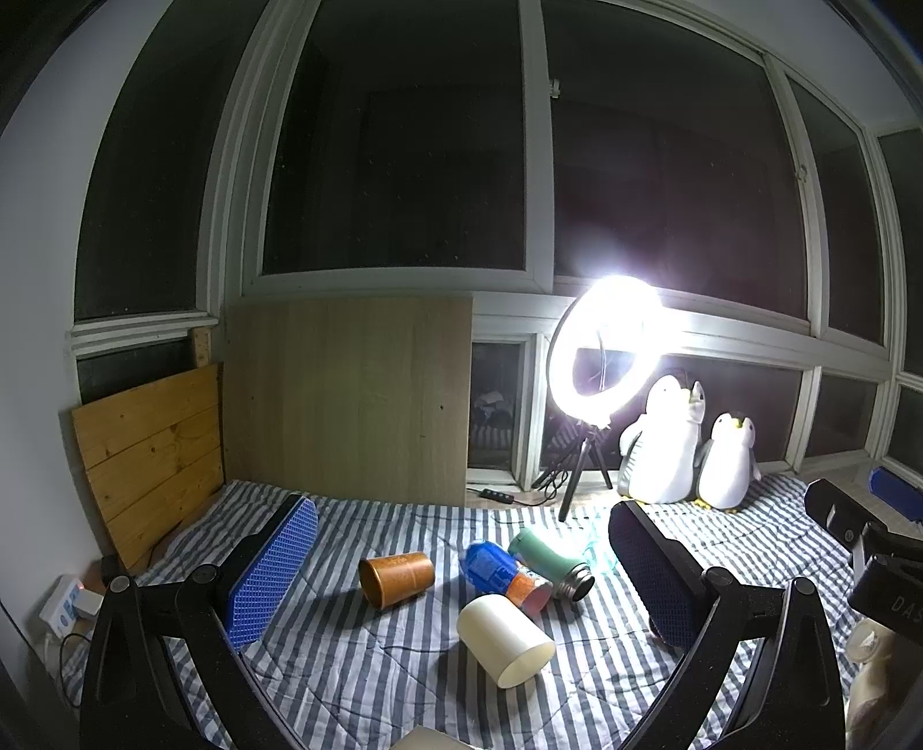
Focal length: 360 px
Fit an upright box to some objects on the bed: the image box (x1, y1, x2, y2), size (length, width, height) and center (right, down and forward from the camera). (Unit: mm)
1. white cup: [456, 595, 556, 689], [99, 66, 73], [42, 296, 304] mm
2. brown cup: [358, 552, 435, 609], [97, 55, 70], [-83, 273, 406] mm

